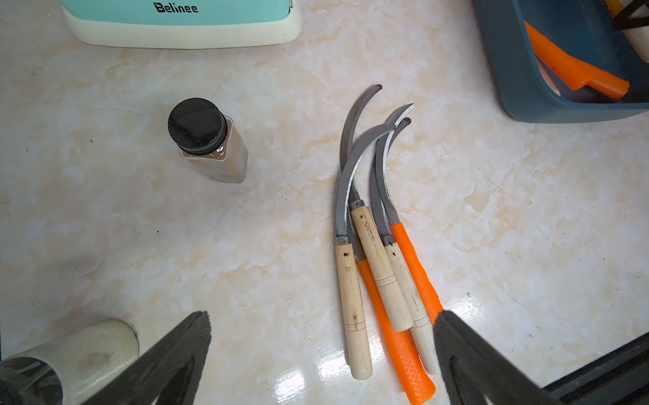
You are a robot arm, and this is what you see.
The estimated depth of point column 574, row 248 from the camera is 33.5 centimetres.
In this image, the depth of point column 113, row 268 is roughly 25.3 centimetres.
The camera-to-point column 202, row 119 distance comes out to 18.8 centimetres.
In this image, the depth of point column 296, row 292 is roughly 27.5 centimetres.
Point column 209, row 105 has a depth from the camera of 19.0 centimetres.
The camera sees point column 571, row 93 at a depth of 37.5 centimetres.
